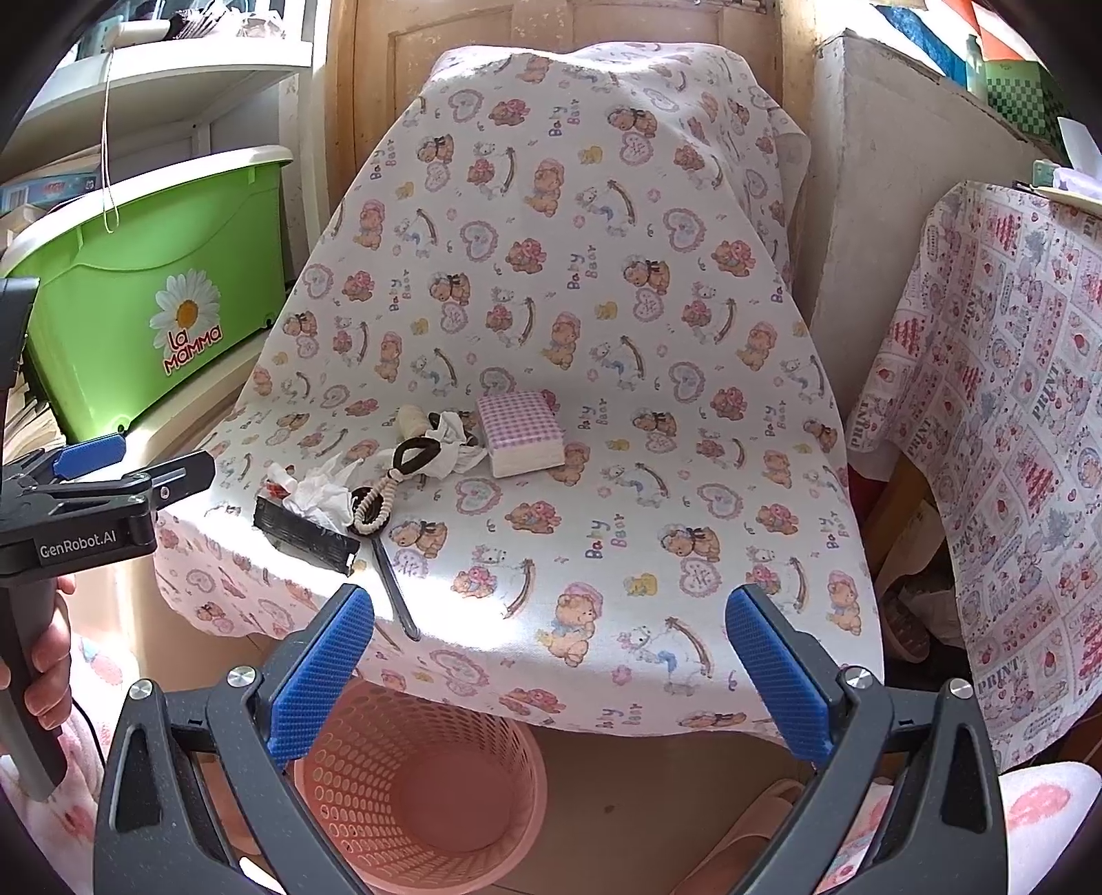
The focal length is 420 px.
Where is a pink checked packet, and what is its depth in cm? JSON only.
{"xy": [520, 434], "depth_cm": 28.6}
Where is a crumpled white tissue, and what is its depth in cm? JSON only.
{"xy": [320, 496], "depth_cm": 24.7}
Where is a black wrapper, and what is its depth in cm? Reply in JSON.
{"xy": [304, 533], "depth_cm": 23.2}
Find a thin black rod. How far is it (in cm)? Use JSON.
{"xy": [396, 588], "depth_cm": 21.5}
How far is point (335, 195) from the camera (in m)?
0.497
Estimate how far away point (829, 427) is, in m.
0.330
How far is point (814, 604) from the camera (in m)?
0.206
